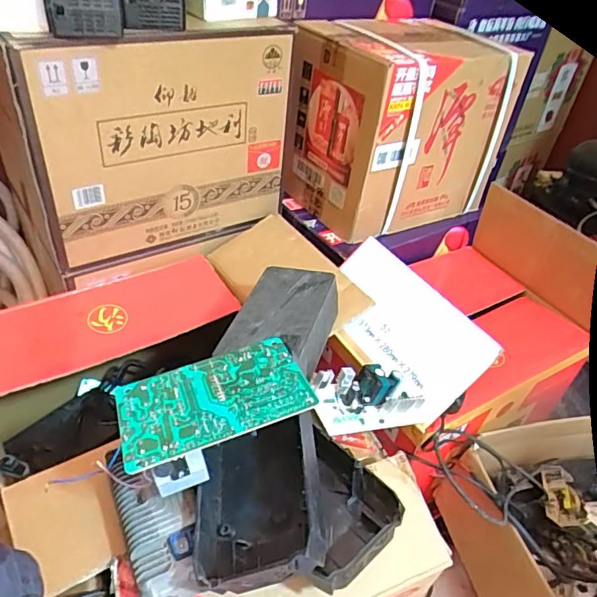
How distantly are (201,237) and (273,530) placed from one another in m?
0.536

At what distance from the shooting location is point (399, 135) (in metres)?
0.750

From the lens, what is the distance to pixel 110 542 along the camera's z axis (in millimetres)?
464

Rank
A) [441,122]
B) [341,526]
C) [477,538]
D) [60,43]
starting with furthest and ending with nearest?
[441,122]
[477,538]
[60,43]
[341,526]

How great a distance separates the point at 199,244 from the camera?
2.797 ft

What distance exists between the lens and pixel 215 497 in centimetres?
46.1

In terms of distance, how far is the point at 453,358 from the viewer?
64.7 centimetres

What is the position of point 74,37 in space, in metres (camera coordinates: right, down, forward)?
(-0.250, -0.291, 0.569)

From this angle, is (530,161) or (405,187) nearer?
(405,187)

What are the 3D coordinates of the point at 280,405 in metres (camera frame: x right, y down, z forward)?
(-0.016, 0.092, 0.441)

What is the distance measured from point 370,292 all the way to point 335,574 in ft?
1.362

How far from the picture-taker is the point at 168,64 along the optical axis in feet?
2.120

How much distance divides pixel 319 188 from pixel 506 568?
2.019ft

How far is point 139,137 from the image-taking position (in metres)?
0.689

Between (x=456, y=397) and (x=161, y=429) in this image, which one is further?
(x=456, y=397)

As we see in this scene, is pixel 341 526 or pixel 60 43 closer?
pixel 341 526

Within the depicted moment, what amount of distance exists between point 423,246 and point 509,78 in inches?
11.61

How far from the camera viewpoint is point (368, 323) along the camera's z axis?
0.729m

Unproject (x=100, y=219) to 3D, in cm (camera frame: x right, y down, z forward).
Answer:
(-28.3, -11.3, 72.9)

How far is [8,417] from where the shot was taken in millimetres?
820

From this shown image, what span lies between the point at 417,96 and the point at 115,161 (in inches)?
16.80

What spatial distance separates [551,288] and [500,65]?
14.08 inches

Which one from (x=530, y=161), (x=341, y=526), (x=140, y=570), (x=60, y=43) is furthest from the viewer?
(x=530, y=161)
